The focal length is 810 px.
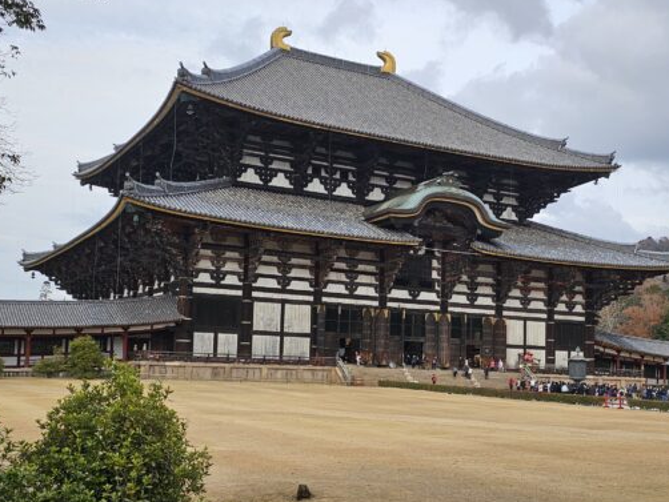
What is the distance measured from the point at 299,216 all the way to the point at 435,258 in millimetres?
7876

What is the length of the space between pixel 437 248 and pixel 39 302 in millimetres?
19944

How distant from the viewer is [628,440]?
17.7 meters

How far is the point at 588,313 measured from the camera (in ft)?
146

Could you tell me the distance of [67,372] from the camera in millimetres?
34251

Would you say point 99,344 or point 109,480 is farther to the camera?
point 99,344

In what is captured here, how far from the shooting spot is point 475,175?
46569mm

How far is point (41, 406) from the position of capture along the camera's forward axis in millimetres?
21033

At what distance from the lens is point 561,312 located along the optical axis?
44.1 m

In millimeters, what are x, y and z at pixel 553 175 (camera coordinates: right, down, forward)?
(13009, -4501, 47154)

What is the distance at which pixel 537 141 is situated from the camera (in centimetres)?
5162

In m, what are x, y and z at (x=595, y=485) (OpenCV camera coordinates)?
(3.70, 3.33, 11.00)

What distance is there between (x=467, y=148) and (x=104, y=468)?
41.3 m

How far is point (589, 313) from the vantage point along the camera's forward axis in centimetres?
4462

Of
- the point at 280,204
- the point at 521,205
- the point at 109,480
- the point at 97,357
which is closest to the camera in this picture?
the point at 109,480

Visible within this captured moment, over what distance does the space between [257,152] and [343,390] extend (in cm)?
1433

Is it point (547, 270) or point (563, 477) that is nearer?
point (563, 477)

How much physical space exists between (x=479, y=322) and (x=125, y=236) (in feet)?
61.9

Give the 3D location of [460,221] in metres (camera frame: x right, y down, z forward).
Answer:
(6.47, -1.49, 40.94)

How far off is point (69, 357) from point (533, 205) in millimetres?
28171

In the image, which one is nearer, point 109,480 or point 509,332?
point 109,480

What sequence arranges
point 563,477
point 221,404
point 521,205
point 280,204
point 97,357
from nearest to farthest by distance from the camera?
point 563,477
point 221,404
point 97,357
point 280,204
point 521,205

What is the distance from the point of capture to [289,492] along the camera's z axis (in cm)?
998
